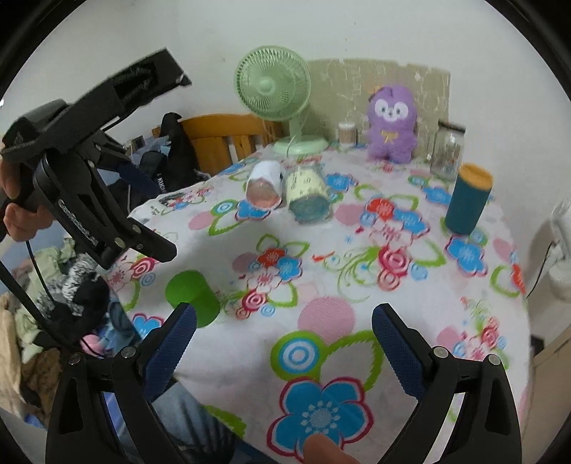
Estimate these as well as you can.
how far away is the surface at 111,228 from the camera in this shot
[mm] about 98 mm
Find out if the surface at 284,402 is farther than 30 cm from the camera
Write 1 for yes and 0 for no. 0
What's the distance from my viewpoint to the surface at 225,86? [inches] about 28.1 in
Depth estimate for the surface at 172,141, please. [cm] about 85.7 cm
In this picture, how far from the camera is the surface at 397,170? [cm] about 46.1 cm
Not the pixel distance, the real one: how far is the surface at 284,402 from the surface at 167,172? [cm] about 105.3 cm
